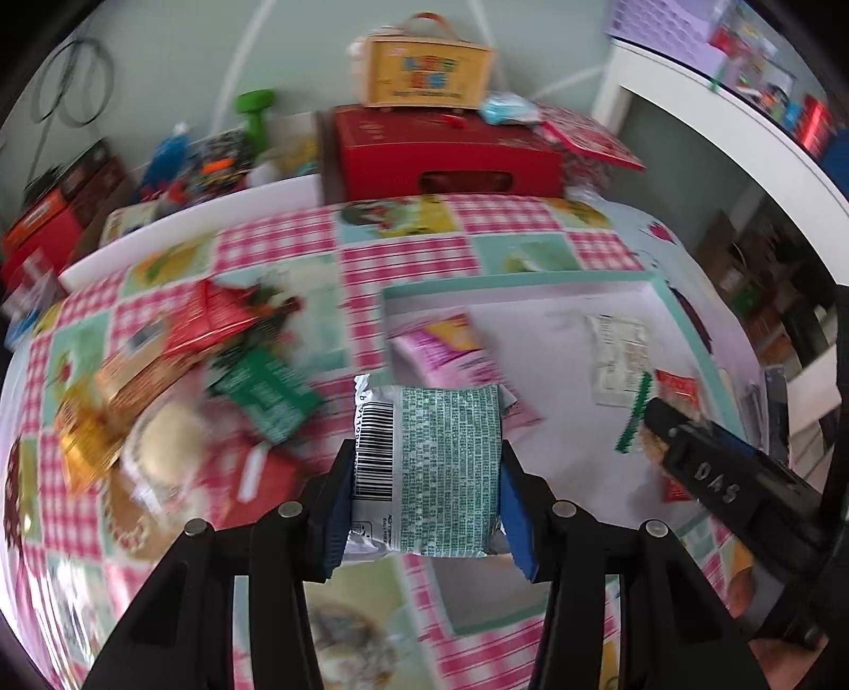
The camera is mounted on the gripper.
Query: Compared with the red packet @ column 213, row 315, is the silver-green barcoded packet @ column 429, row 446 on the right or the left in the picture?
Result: right
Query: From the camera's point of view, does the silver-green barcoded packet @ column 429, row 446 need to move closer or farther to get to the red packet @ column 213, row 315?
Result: farther
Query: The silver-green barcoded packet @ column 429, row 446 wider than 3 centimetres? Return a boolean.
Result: true
